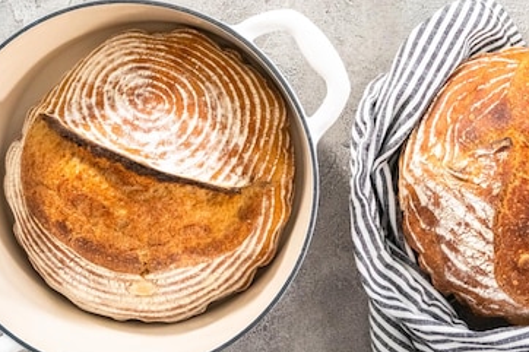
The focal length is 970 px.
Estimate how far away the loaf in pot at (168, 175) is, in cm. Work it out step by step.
Edge pixels: (148, 31), (148, 322)
Real size ≈ 28.6 cm
Size in pixels = 322 - 31 = 291 px
Depth = focal length * real size / size in pixels = 970 * 28.6 / 291 = 95.3 cm
